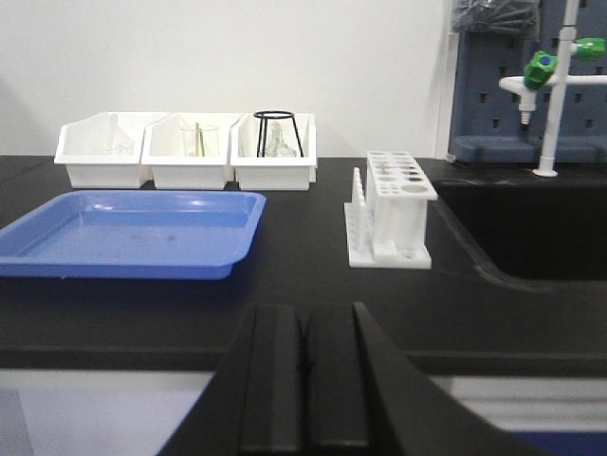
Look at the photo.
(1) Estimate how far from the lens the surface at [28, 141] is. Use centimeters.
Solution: 114.4 centimeters
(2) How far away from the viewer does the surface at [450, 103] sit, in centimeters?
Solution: 107.2 centimeters
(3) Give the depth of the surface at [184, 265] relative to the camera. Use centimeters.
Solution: 51.7 centimeters
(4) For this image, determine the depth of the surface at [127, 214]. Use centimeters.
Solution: 75.2 centimeters
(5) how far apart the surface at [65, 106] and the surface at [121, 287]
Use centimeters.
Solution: 75.5 centimeters
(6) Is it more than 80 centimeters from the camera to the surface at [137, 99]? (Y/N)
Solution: Y
